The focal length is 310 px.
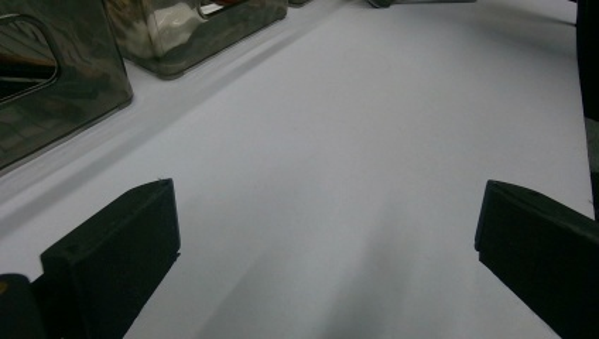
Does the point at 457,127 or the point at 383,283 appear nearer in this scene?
the point at 383,283

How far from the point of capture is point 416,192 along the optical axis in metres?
0.172

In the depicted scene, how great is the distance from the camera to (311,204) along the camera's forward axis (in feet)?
0.518

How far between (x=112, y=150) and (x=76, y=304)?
0.130 metres

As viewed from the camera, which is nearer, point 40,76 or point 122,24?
point 40,76

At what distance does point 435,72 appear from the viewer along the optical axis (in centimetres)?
26.0

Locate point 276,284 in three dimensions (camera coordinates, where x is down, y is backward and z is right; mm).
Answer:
(49, -129, -10)

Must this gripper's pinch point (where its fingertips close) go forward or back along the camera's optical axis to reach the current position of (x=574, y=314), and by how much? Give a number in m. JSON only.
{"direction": "back", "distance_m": 0.053}

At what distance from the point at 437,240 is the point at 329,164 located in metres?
0.069

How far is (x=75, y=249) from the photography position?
0.057 meters

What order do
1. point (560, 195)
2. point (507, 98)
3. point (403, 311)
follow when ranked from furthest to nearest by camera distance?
point (507, 98) > point (560, 195) > point (403, 311)

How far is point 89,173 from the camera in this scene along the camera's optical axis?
0.153 m

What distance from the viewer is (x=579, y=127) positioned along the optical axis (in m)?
0.232

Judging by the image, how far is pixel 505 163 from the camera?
0.197 m

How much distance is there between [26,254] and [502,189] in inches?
6.73

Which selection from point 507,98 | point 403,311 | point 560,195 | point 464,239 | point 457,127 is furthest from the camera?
point 507,98

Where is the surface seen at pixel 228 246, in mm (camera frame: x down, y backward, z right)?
(35, -138, -32)

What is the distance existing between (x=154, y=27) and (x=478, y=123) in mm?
225

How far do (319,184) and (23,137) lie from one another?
0.147 m

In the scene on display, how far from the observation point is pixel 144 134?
6.85 inches

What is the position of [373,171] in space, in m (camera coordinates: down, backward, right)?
(0.001, -0.178, 0.043)

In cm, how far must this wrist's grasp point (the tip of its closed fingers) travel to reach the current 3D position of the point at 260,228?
4.7

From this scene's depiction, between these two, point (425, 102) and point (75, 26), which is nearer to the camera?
point (75, 26)

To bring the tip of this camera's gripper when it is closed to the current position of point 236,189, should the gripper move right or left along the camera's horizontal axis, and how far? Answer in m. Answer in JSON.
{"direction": "left", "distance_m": 0.042}

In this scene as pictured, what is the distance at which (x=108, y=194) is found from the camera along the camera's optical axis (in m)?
0.147

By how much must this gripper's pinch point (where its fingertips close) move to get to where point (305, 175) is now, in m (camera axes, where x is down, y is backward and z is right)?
(-0.004, -0.056, -0.006)

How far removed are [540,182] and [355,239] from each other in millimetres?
132
